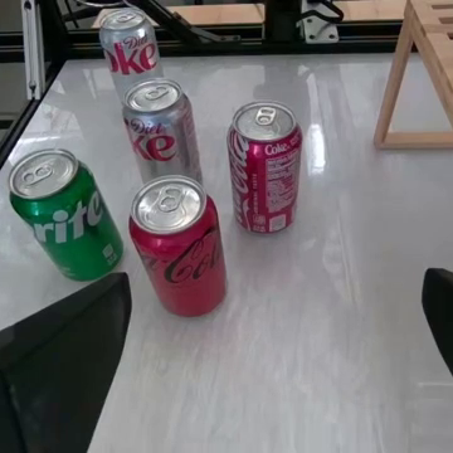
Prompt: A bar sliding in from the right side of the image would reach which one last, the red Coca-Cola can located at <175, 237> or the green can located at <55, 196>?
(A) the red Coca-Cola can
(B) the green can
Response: (B)

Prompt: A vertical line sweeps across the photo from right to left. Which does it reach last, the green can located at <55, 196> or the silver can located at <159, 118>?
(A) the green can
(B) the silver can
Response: (A)

